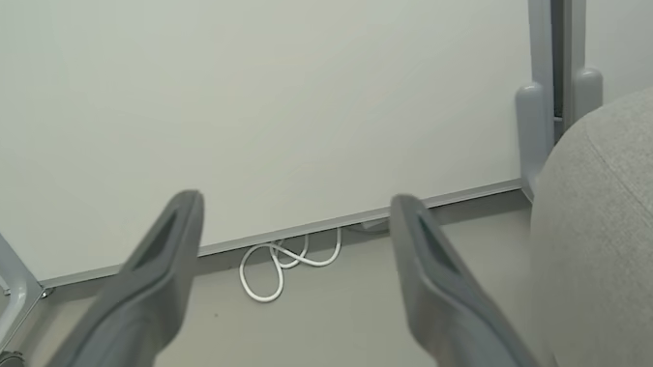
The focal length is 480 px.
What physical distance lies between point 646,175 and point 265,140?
1.703 feet

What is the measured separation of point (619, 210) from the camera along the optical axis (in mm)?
330

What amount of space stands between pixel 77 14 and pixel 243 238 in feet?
1.442

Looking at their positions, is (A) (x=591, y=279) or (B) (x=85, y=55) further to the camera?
(B) (x=85, y=55)

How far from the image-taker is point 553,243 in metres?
0.412

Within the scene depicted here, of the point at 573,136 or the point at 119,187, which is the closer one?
the point at 573,136

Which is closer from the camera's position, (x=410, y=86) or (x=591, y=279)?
(x=591, y=279)

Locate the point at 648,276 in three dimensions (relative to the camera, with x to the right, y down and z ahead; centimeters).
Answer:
(19.2, 5.6, 28.8)

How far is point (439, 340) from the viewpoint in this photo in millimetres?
79

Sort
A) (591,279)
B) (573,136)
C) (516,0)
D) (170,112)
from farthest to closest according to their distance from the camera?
1. (170,112)
2. (516,0)
3. (573,136)
4. (591,279)

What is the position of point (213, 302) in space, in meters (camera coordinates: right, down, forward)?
(-0.206, 0.215, 0.837)

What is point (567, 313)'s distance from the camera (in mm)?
400

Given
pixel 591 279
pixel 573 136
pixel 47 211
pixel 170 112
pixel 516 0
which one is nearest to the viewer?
pixel 591 279

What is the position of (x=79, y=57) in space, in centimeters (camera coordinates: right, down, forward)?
(-35.8, -18.3, 66.0)

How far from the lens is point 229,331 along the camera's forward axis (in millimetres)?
771

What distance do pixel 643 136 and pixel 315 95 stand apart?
0.433 meters

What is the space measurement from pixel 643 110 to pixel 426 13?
0.330 metres

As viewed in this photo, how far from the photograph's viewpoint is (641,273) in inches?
11.51

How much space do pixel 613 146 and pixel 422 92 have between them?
1.158ft

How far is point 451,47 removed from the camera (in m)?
0.662

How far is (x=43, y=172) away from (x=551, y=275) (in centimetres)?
76.2

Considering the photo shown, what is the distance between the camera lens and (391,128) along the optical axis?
2.387ft

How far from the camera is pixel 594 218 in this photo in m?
0.350
